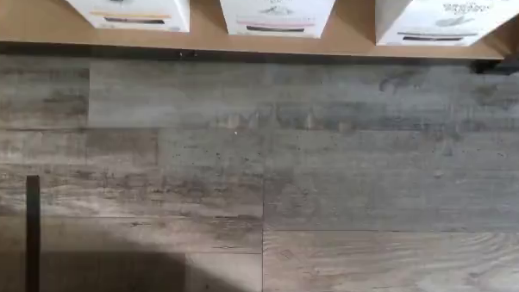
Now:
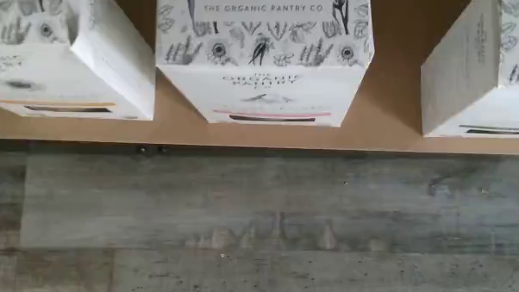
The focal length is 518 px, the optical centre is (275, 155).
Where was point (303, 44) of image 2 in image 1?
out of view
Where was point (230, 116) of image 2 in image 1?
[247, 27]
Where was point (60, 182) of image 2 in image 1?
[116, 80]
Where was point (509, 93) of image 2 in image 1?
[421, 5]
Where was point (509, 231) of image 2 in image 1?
[433, 115]
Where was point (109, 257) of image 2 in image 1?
[155, 134]
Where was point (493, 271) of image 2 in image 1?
[422, 142]
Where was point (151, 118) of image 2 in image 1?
[188, 30]
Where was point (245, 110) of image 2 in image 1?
[260, 21]
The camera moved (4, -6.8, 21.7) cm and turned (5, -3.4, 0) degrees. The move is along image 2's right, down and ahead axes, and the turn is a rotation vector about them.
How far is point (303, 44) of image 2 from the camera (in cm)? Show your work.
Same point in image 1: out of view, so can't triangulate
Depth by eye: about 28.6 cm
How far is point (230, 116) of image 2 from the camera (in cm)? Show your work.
Same point in image 1: (247, 27)
Lens distortion: small
Corrected for the turn = (247, 27) rotated by (-5, 3.4, 0) degrees = (278, 74)
Shift in x = 278 - 230 = 48 px
Pixels from centre = 278 - 275 = 3 px
Depth = (focal length * move right - pixels from centre * move ahead) / shift = (518 * 4 - 3 * 21.7) / 48 = (2072 - 65.1) / 48 = 2006.9 / 48 = 41.8 cm
